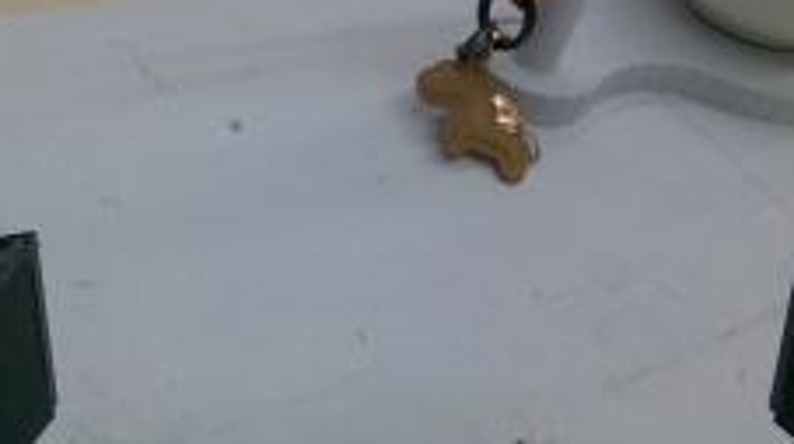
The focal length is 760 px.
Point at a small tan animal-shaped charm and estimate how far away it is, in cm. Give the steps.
Pixel: (456, 89)
Opposite edges: (450, 61), (504, 178)
Span in the image = √((504 - 450)² + (178 - 61)²) = 129 px
Actual span ≈ 5.3 cm
Distance = focal length × actual span / span in the image = 760 × 5.3 / 129 = 31.2 cm
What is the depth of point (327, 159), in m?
0.288
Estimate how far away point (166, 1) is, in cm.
33.8
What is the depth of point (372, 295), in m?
0.249
